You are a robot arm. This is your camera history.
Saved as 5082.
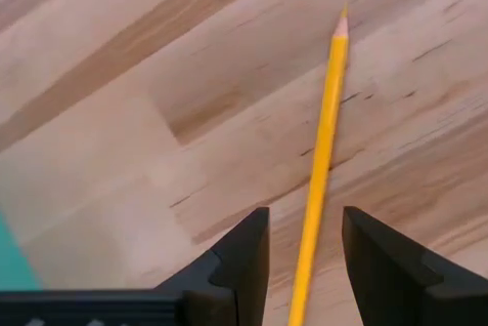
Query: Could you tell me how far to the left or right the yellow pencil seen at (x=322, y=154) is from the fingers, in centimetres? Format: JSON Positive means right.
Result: {"right_cm": 1.0}
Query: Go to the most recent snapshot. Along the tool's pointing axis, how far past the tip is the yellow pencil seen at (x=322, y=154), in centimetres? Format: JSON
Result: {"value_cm": 5.5}
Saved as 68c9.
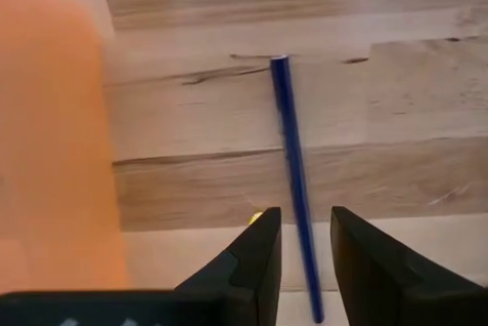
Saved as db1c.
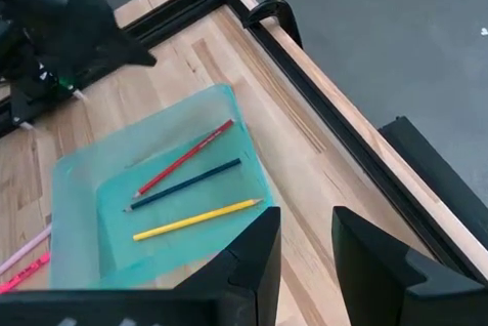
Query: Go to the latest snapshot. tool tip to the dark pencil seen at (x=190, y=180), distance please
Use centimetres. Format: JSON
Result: {"value_cm": 36.2}
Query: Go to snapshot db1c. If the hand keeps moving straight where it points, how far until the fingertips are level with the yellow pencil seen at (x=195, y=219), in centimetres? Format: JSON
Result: {"value_cm": 26.9}
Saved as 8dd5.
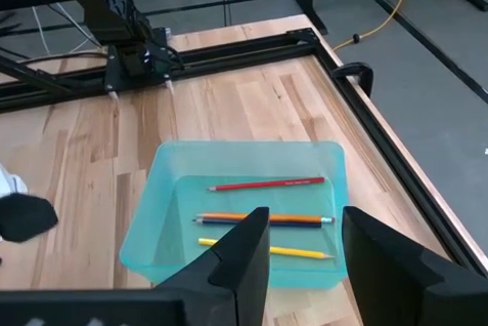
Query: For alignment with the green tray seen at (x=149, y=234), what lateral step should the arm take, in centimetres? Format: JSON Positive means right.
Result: {"right_cm": -17.5}
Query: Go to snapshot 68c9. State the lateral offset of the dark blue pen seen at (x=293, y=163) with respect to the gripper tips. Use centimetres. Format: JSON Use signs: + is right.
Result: {"right_cm": -0.4}
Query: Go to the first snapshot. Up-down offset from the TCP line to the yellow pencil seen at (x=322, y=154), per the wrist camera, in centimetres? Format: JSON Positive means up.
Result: {"up_cm": 0.4}
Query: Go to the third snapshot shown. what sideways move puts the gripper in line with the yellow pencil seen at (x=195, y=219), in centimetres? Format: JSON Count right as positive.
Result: {"right_cm": -11.5}
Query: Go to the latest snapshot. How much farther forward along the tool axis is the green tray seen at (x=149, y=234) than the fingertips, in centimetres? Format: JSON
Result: {"value_cm": 26.4}
